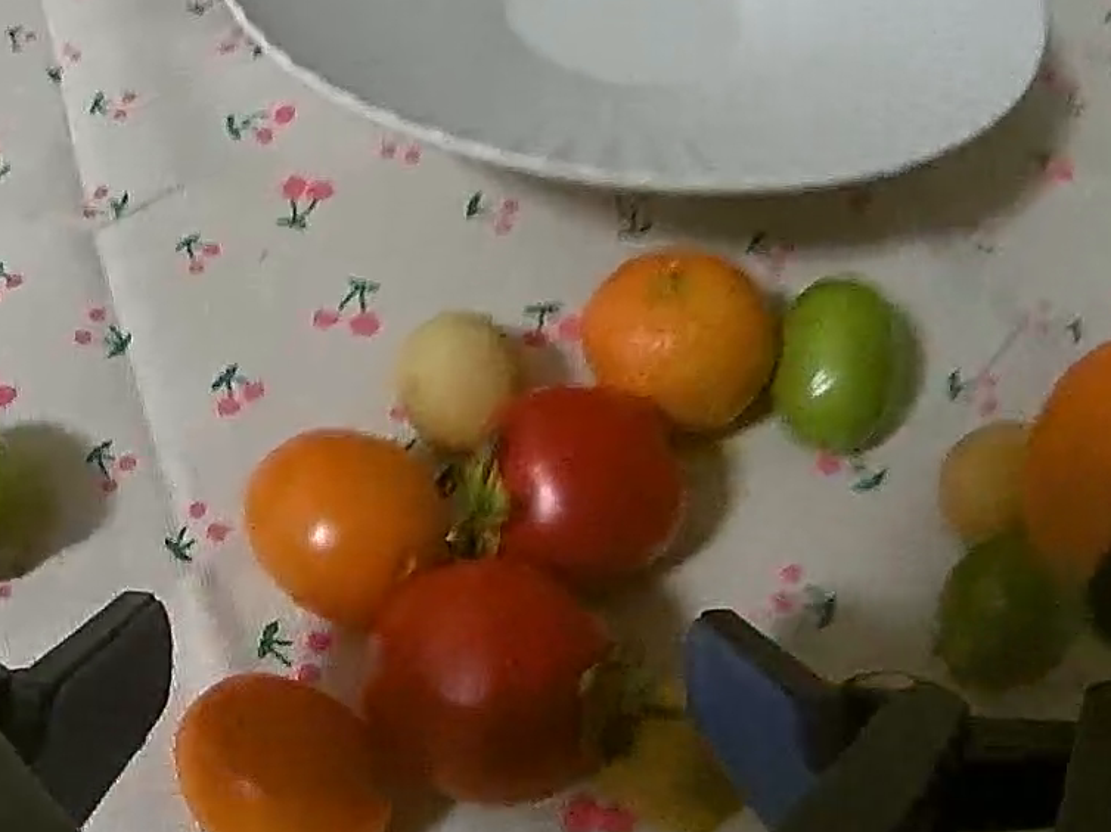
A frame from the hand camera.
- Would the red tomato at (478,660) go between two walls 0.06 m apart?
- yes
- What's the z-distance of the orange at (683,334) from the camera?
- Estimated at 0.197 m.
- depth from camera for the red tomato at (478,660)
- 0.156 m.
